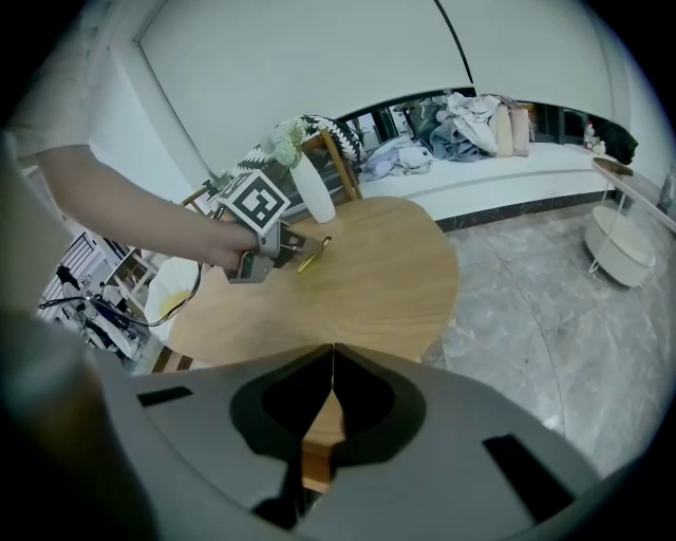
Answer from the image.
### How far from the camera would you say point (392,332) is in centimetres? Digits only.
17.7

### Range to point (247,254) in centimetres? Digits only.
22.6

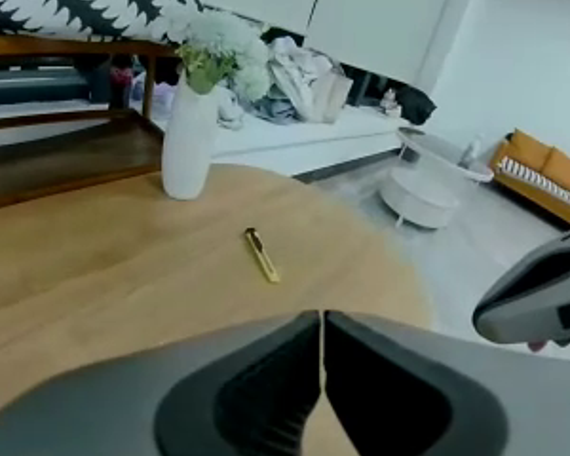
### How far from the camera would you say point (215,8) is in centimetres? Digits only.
79.7

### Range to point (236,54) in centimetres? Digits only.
30.5

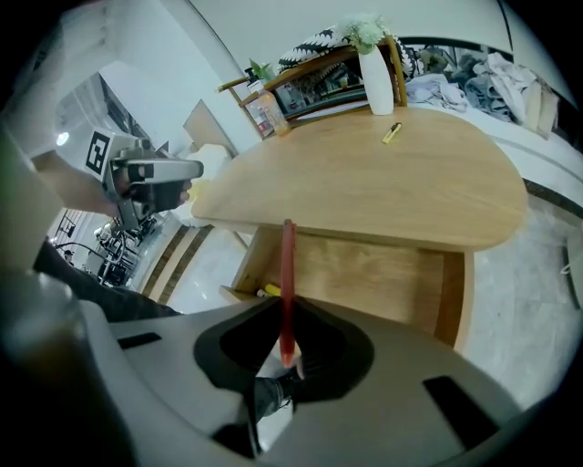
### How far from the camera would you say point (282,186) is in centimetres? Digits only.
25.8

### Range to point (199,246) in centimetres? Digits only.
127.0

